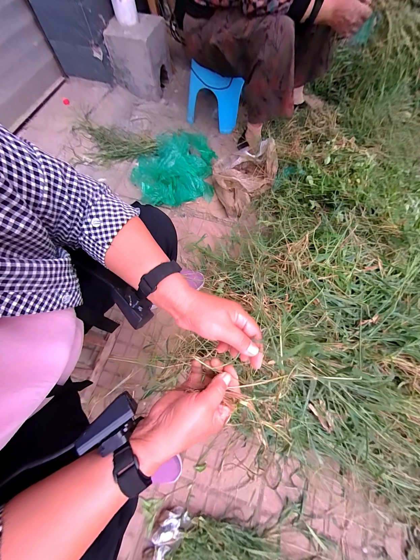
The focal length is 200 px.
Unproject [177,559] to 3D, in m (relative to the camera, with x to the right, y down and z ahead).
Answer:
(-0.090, 0.766, 0.553)

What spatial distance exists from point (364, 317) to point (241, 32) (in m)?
0.97

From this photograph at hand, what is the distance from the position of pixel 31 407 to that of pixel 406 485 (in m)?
0.91

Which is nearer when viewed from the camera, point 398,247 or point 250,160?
point 398,247

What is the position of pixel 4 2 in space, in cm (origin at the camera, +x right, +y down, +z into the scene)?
(-88.0, -118.7, 86.2)

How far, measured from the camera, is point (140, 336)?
2.406 ft

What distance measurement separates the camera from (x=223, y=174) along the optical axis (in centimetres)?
88.4

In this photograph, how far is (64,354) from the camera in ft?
1.02

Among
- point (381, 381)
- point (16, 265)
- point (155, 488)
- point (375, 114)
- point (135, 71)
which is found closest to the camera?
point (16, 265)

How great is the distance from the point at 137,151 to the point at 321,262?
1036 millimetres

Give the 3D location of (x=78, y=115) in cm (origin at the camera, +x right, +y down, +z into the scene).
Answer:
(-69.3, -86.7, 106.4)

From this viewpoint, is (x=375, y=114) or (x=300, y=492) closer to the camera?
(x=300, y=492)

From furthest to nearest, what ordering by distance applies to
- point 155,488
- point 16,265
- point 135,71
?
point 135,71 → point 155,488 → point 16,265

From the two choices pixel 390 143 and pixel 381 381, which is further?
pixel 390 143

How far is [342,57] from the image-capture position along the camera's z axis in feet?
4.10

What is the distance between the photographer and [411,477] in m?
0.55

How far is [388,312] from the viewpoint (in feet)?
1.81

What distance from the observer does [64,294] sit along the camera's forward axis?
0.903 ft

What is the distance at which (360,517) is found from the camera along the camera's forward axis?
59.0cm

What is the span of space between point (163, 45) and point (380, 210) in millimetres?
1395

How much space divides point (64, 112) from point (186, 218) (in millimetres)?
917

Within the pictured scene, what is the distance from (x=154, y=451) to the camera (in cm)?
23.9

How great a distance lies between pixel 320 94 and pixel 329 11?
2.814ft
